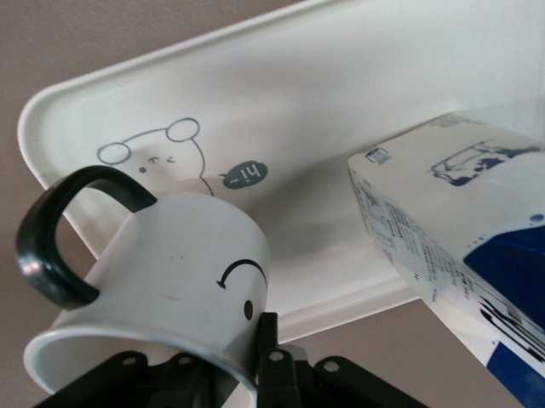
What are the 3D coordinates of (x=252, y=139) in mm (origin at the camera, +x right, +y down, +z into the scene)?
(-13, -40, 193)

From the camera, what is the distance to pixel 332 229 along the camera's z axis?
23.1 cm

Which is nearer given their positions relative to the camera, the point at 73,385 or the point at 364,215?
the point at 73,385

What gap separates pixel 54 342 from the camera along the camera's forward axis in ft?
0.43

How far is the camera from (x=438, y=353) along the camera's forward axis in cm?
31.7

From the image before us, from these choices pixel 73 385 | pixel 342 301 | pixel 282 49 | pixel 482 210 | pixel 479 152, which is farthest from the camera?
pixel 342 301

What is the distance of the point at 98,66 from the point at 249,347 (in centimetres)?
15.4

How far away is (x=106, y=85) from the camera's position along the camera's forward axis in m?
0.17

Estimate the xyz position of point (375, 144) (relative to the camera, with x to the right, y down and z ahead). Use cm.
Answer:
(6.3, -4.0, 20.6)

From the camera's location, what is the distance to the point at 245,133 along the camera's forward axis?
19.1 centimetres

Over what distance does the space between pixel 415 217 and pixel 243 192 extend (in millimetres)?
105

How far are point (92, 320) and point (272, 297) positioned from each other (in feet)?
0.52

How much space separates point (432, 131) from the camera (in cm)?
18.5

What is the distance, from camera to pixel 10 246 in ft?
0.67

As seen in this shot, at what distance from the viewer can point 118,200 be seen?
0.15 metres

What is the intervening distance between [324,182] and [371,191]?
1.53 inches

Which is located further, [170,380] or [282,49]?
[282,49]

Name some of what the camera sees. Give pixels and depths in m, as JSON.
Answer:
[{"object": "white smiley cup", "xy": [170, 255], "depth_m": 0.133}, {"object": "tray", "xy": [341, 110], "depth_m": 0.192}, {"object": "milk", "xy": [443, 221], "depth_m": 0.129}, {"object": "rabbit drawing", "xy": [152, 149], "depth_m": 0.187}]
